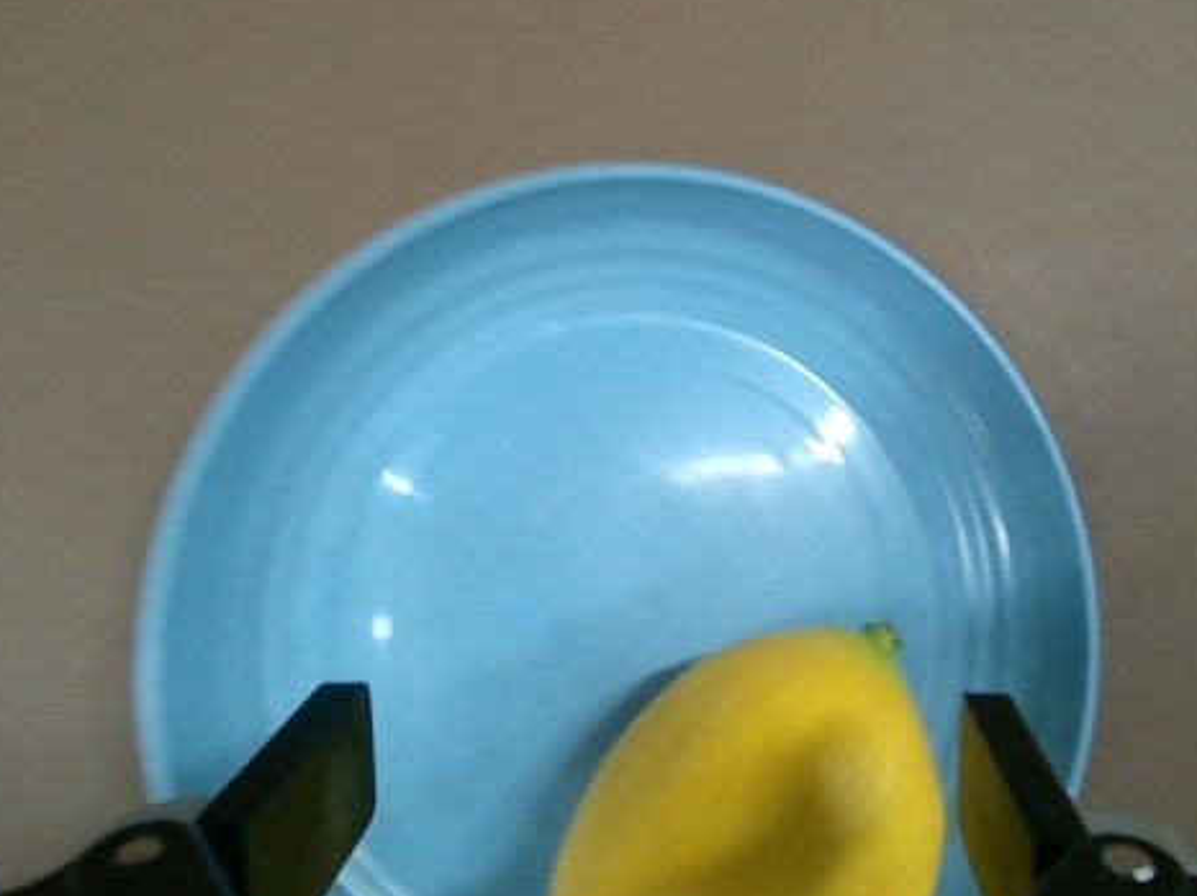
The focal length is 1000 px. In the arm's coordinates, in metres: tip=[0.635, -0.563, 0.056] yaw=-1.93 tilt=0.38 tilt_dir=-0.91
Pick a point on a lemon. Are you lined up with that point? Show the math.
Lemon: pixel (759, 827)
Going straight down, the gripper lands at: (656, 728)
Offset right in the image: about 0.015 m
Offset up in the image: about -0.015 m
Image right, in the arm's axes = (cos(yaw), sin(yaw)) = (cos(-1.93), sin(-1.93)) = (-0.352, -0.936)
Image up, in the arm's axes = (-sin(yaw), cos(yaw)) = (0.936, -0.352)
Move = offset right * image right + offset up * image up = 0.015 * (-0.352, -0.936) + (-0.015) * (0.936, -0.352) = (-0.019, -0.009) m
Target = tip + move = (0.635, -0.563) + (-0.019, -0.009) = (0.616, -0.572) m
Distance to move = sqrt((-0.019)^2 + (-0.009)^2) = 0.021 m
Lined up (within 0.02 m)? 0.021 >= 0.02, so no
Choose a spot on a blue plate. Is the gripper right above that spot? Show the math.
Blue plate: pixel (610, 422)
Going straight down, the gripper lands at: (656, 728)
Offset right in the image: about -0.006 m
Offset up in the image: about 0.062 m
Image right, in the arm's axes = (cos(yaw), sin(yaw)) = (cos(-1.93), sin(-1.93)) = (-0.352, -0.936)
Image up, in the arm's axes = (-sin(yaw), cos(yaw)) = (0.936, -0.352)
Move = offset right * image right + offset up * image up = -0.006 * (-0.352, -0.936) + 0.062 * (0.936, -0.352) = (0.060, -0.016) m
Target = tip + move = (0.635, -0.563) + (0.060, -0.016) = (0.695, -0.579) m
Distance to move = sqrt(0.060^2 + (-0.016)^2) = 0.062 m
Lined up (within 0.02 m)? 0.062 >= 0.02, so no
